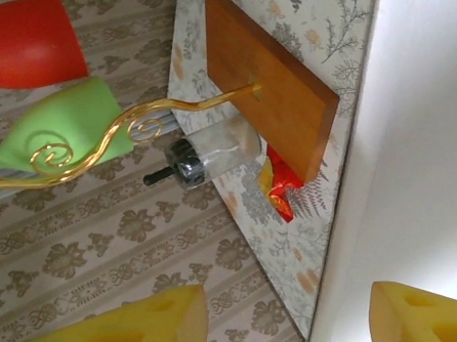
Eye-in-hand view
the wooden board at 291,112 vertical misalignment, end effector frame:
Down 63 millimeters.
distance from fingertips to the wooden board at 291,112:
316 millimeters.
